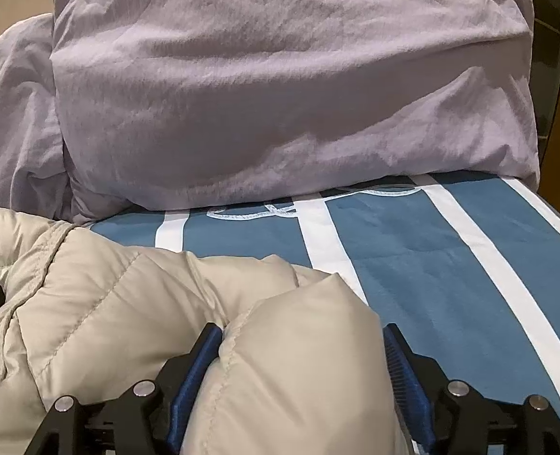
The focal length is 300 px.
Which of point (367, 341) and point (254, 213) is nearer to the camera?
point (367, 341)

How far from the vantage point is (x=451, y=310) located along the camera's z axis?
16.3cm

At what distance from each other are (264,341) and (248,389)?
15 mm

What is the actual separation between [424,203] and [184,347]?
0.238 m

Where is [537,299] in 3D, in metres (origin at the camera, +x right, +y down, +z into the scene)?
(0.189, 0.048, 0.152)

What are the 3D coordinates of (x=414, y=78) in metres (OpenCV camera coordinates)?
(0.124, -0.146, 0.238)

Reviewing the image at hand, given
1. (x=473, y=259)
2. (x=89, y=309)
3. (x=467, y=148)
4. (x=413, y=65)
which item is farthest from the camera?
(x=467, y=148)

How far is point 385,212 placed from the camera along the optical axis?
0.250 meters

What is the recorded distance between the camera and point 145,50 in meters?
0.198

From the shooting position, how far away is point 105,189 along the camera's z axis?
0.276m

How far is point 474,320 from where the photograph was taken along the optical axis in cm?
15.4

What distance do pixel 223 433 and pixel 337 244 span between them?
18.1 centimetres

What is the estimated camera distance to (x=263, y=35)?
20.7 centimetres

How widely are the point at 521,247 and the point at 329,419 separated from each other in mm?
243

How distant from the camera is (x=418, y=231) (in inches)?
8.91

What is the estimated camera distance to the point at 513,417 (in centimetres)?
5.0

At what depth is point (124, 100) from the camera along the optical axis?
0.702ft

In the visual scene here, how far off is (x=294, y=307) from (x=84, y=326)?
0.260ft

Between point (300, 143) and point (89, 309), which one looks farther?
point (300, 143)

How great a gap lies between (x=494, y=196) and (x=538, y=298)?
14.1cm

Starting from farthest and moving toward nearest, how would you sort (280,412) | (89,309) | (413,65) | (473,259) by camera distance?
(413,65) → (473,259) → (89,309) → (280,412)

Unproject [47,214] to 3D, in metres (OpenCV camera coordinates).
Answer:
(-0.288, -0.024, 0.284)

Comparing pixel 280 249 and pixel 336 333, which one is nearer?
pixel 336 333
